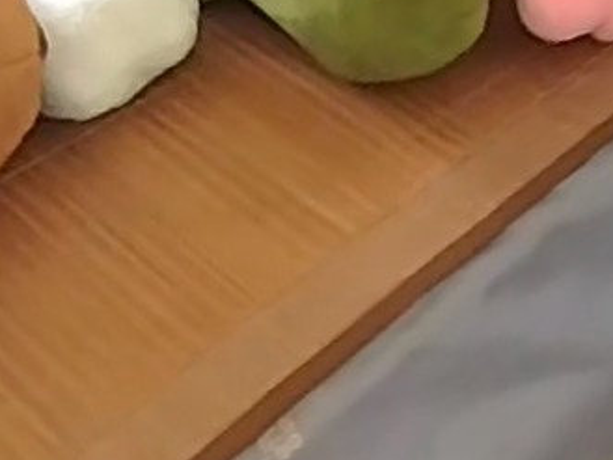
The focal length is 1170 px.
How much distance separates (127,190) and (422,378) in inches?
8.23

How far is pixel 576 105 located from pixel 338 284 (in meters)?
0.233

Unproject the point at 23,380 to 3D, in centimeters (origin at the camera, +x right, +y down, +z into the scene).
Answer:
(-14.6, 7.6, 61.1)

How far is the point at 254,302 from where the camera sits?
663 millimetres

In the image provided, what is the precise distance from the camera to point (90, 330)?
637mm

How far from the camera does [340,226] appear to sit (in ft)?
2.313

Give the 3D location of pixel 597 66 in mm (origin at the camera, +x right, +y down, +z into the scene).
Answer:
(206, -117, 820)

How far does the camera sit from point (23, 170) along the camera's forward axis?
2.341 feet

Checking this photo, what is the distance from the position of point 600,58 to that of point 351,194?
9.22 inches

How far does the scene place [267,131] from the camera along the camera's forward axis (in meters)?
0.757

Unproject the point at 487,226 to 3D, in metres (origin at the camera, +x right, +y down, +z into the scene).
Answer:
(0.110, -0.003, 0.718)

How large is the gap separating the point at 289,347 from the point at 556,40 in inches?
12.54

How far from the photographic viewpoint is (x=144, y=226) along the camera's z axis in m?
0.697

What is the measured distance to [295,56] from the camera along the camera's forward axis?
79.9cm

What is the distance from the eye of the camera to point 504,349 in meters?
0.743

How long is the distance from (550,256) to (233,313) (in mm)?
225

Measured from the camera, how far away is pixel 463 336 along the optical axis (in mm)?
712

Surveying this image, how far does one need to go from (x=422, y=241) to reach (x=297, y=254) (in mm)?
75
